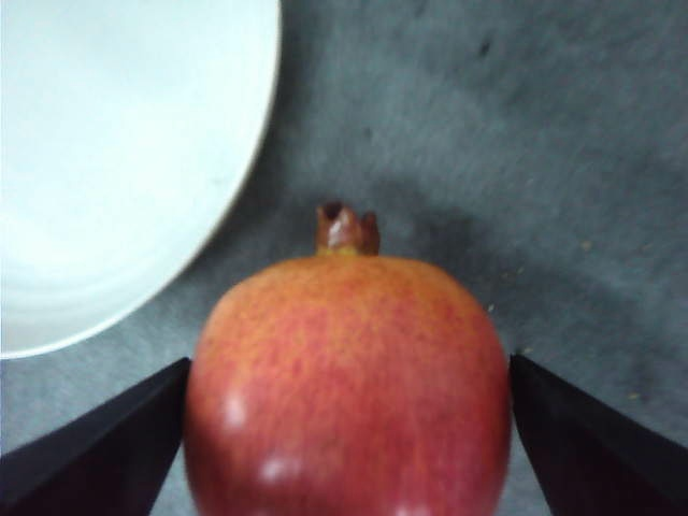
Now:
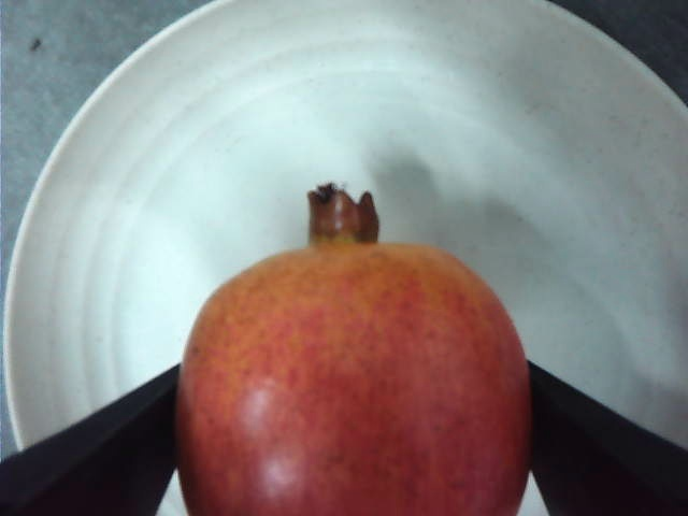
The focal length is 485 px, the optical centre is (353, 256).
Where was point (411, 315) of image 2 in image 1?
moved
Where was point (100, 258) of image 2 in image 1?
out of view
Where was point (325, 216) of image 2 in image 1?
moved
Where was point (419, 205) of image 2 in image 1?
out of view
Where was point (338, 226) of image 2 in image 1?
moved
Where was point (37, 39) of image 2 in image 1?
out of view
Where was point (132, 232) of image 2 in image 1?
out of view
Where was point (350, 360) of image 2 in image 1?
moved
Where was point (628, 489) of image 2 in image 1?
on the gripper
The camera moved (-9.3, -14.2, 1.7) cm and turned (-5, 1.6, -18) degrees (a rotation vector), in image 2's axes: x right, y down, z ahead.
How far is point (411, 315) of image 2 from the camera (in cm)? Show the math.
Same point in image 1: it moved, so can't triangulate
Depth by eye ≈ 8.5 cm
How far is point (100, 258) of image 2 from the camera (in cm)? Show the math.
Same point in image 1: out of view, so can't triangulate
Depth by eye ≈ 14.7 cm
